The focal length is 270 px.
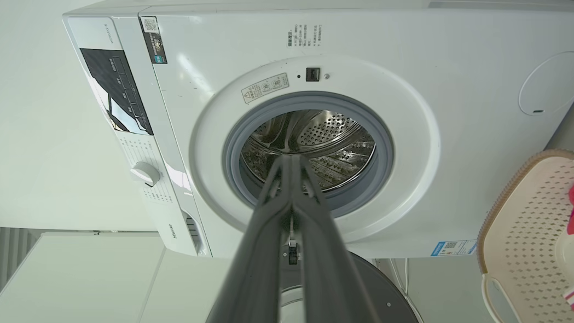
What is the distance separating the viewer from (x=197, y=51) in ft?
1.26

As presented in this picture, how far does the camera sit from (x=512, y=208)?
0.48 metres

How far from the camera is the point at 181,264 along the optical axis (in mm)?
1654

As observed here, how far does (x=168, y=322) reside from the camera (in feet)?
4.58

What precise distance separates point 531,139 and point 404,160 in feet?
0.76

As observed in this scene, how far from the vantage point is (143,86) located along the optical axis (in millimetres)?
424

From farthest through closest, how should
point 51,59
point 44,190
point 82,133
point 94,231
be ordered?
point 94,231
point 44,190
point 82,133
point 51,59

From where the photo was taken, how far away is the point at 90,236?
188.7 centimetres

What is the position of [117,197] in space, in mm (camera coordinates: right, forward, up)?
(-986, 1563, -207)

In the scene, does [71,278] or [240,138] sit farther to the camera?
[71,278]

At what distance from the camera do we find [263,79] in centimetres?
43.0

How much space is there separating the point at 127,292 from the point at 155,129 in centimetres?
149.5

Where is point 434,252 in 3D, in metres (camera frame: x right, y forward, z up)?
(0.389, 0.720, -0.241)

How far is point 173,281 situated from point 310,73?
1579 millimetres

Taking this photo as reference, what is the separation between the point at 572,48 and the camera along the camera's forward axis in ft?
1.25

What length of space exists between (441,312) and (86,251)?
6.765 ft

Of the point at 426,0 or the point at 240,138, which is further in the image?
the point at 240,138

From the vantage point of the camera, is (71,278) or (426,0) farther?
(71,278)

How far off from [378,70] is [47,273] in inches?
87.98

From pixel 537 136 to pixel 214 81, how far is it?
58.6 cm

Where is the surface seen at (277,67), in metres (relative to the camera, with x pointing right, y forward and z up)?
(-0.016, 0.416, 0.147)

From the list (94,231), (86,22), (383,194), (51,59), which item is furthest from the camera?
(94,231)

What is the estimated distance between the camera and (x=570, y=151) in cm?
33.6
